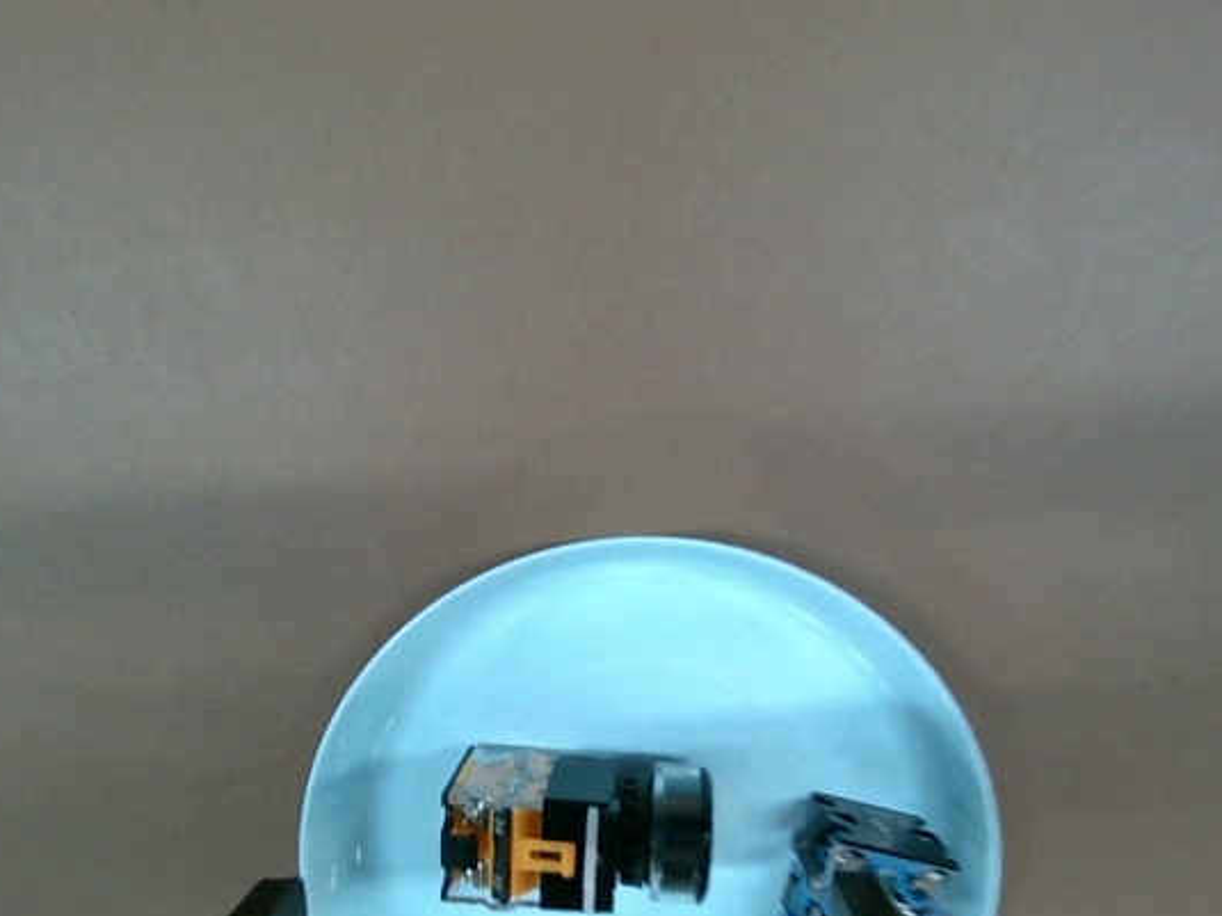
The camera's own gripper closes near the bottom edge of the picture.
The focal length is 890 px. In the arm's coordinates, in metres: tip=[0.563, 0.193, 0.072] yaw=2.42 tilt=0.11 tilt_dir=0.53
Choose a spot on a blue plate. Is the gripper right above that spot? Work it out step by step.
Blue plate: at (576, 663)
Where the gripper would land: (597, 765)
Gap right in the image ≈ -0.007 m
Gap up in the image ≈ 0.018 m
Image right, in the arm's axes = (cos(yaw), sin(yaw)) = (cos(2.42), sin(2.42)) = (-0.751, 0.661)
Image up, in the arm's axes = (-sin(yaw), cos(yaw)) = (-0.661, -0.751)
Move = gap right × image right + gap up × image up = -0.007 × (-0.751, 0.661) + 0.018 × (-0.661, -0.751) = (-0.007, -0.018) m
Goal = tip + move = (0.563, 0.193) + (-0.007, -0.018) = (0.556, 0.175) m
Distance to move = √((-0.007)² + (-0.018)²) = 0.019 m
Lined up (within 0.02 m)? 0.019 < 0.02, so yes
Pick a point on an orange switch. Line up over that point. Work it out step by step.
Orange switch: at (572, 832)
Where the gripper would land: (597, 765)
Gap right in the image ≈ -0.005 m
Gap up in the image ≈ -0.012 m
Image right, in the arm's axes = (cos(yaw), sin(yaw)) = (cos(2.42), sin(2.42)) = (-0.751, 0.661)
Image up, in the arm's axes = (-sin(yaw), cos(yaw)) = (-0.661, -0.751)
Move = gap right × image right + gap up × image up = -0.005 × (-0.751, 0.661) + (-0.012) × (-0.661, -0.751) = (0.012, 0.006) m
Goal = tip + move = (0.563, 0.193) + (0.012, 0.006) = (0.575, 0.199) m
Distance to move = √(0.012² + 0.006²) = 0.013 m
Lined up already (within 0.02 m)? 0.013 < 0.02, so yes
